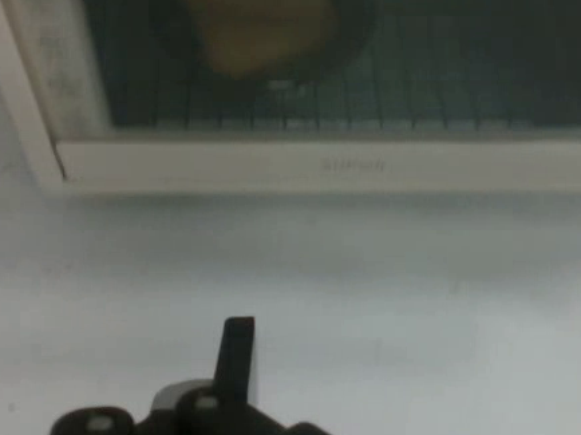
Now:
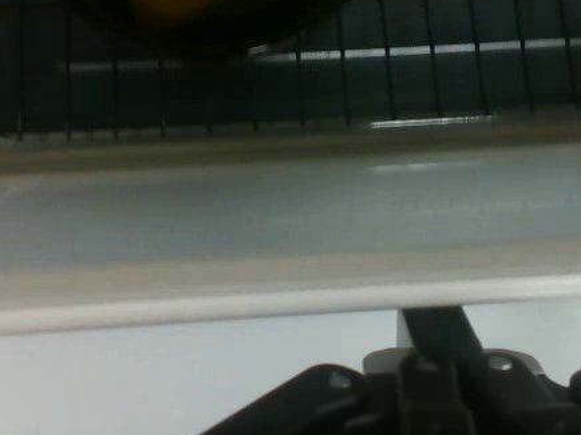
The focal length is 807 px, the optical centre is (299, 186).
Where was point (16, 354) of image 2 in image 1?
[95, 312]
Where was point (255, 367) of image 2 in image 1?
[280, 331]
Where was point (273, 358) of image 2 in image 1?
[295, 325]
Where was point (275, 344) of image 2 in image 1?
[296, 315]
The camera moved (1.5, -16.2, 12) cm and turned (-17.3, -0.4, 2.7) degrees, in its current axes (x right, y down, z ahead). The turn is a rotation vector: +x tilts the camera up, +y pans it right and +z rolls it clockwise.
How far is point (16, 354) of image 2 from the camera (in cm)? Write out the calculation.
Match in image 1: (95, 312)
Lens distortion: small
Corrected for the turn = (95, 312) rotated by (17.3, 0.4, -2.7) degrees = (102, 76)
Parallax in y = 76 - 354 = -278 px
Pixels from centre = 76 - 186 = -110 px
Depth = (focal length * move down - pixels from centre * move ahead) / parallax = (807 * (-16.2) - (-110) * 12) / (-278) = (-13073.4 - (-1320)) / (-278) = -11753.4 / (-278) = 42.3 cm
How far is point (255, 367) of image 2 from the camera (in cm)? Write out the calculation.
Match in image 1: (280, 331)
Lens distortion: small
Corrected for the turn = (280, 331) rotated by (17.3, 0.4, -2.7) degrees = (287, 86)
Parallax in y = 86 - 367 = -281 px
Pixels from centre = 86 - 186 = -100 px
Depth = (focal length * move down - pixels from centre * move ahead) / parallax = (807 * (-16.2) - (-100) * 12) / (-281) = (-13073.4 - (-1200)) / (-281) = -11873.4 / (-281) = 42.3 cm
